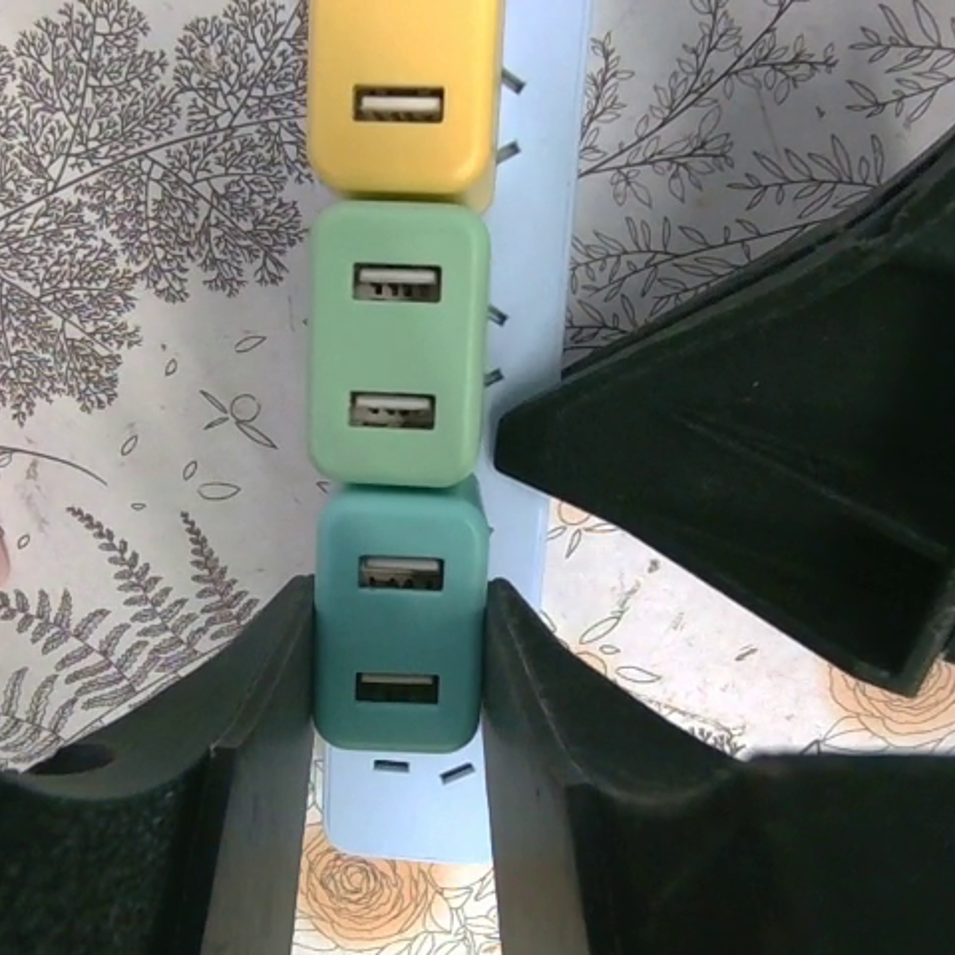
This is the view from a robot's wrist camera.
<question>In standard image coordinates, where y grows downward, which of the light blue power strip or the teal plug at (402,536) has the larger y value?</question>
<answer>the light blue power strip</answer>
<question>Which wording, farther from or closer to, turns 'the teal plug is ___ the lens than the light blue power strip' into an incorrect statement?</question>
<answer>farther from</answer>
<question>If the camera focused exactly on the light blue power strip, would the teal plug be blurred because it lies in front of the focus or behind the focus?</question>
<answer>in front of the focus</answer>
